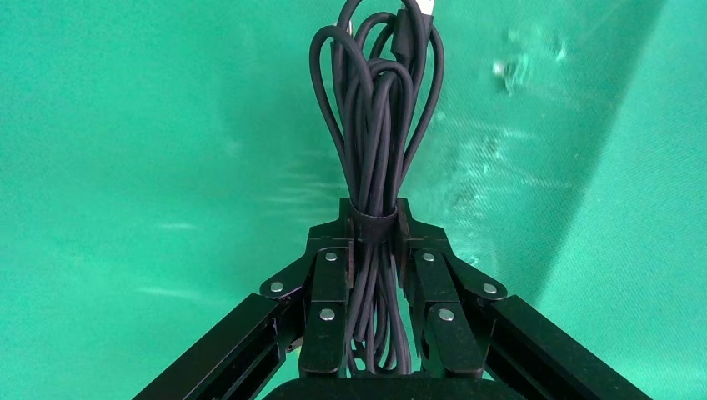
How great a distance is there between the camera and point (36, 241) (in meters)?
0.211

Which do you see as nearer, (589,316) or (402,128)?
(402,128)

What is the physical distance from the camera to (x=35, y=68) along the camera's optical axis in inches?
7.37

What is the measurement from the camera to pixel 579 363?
3.17 inches

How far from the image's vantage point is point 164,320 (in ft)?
0.714

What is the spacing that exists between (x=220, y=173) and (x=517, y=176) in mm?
159

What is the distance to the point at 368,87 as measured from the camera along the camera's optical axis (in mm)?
129

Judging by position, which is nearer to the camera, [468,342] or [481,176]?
[468,342]

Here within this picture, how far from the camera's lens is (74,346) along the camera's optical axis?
22.7 cm

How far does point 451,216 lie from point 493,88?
2.74 inches

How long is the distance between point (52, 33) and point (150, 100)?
0.057 meters

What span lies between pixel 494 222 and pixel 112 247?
0.219m

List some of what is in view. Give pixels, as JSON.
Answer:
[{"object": "data cable", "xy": [376, 125]}]

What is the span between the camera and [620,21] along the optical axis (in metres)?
0.171

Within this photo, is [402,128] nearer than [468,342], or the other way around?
[468,342]

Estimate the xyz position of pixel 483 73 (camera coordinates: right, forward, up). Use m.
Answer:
(0.065, 0.181, 0.066)

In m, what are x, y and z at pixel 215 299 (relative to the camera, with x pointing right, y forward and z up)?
(-0.082, 0.213, -0.056)

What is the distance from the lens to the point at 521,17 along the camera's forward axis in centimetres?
17.4
